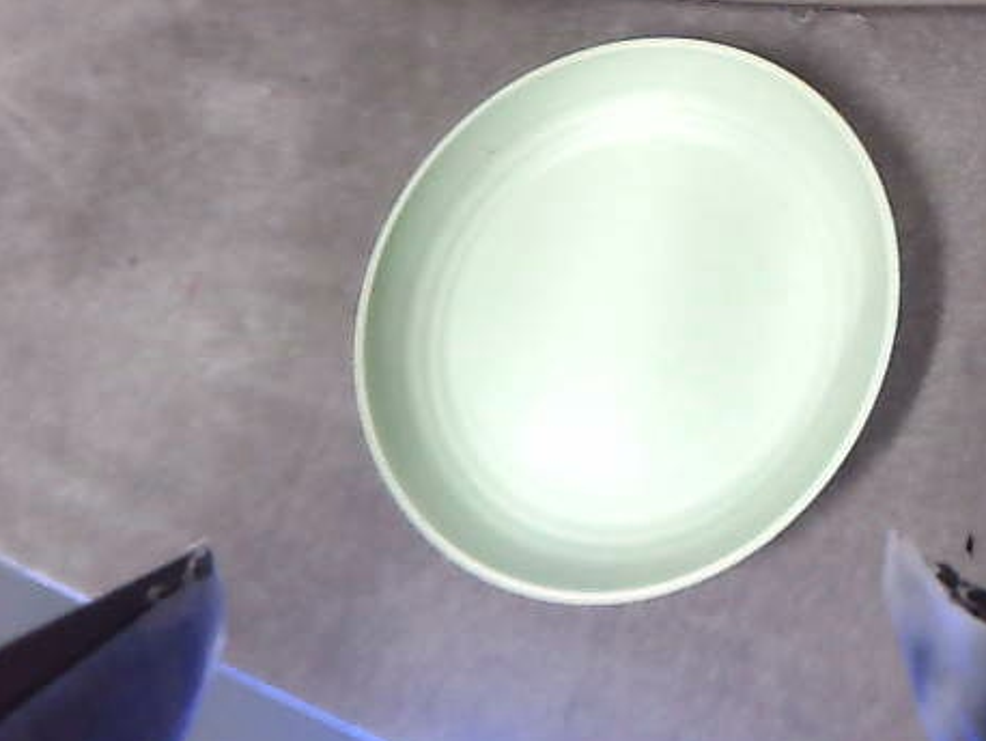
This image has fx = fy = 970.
Question: find the forward offset of the mint-green plate at (625, 326) from the fingertips along the gripper's pointing direction
Answer in a sentence.
Answer: The along-axis distance from the fingertips to the mint-green plate at (625, 326) works out to 0.21m.

Question: By how much, and which way, is the mint-green plate at (625, 326) off to the side of the gripper? Answer in a sentence.
Answer: Measured left/right from the fingertips, the mint-green plate at (625, 326) sits 0.02m right.

